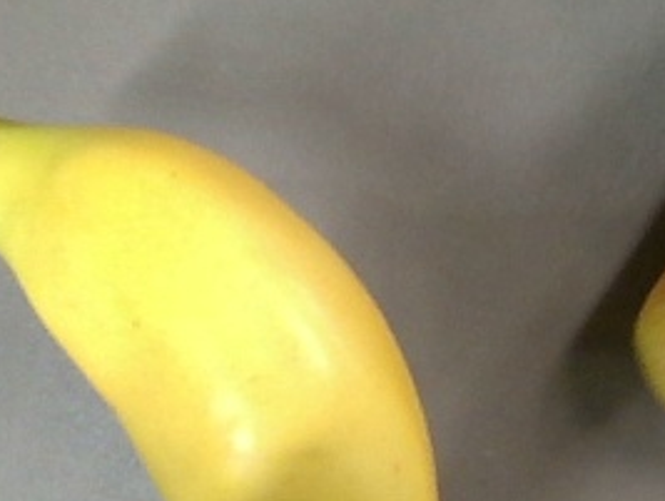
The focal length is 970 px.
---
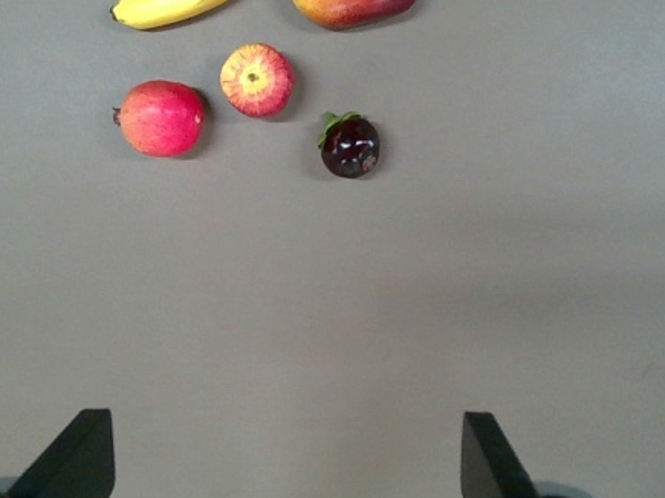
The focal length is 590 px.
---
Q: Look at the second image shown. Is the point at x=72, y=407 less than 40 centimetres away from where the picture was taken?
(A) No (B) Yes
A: (A)
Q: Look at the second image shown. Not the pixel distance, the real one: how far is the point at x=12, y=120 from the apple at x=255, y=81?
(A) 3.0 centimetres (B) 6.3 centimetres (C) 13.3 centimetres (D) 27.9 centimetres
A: (D)
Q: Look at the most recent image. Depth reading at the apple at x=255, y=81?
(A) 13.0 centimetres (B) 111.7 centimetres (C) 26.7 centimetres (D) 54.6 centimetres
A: (D)
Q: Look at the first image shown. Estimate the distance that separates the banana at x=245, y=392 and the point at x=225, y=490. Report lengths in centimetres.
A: 1.3 centimetres
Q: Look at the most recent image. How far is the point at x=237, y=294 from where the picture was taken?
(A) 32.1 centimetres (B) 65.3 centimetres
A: (B)
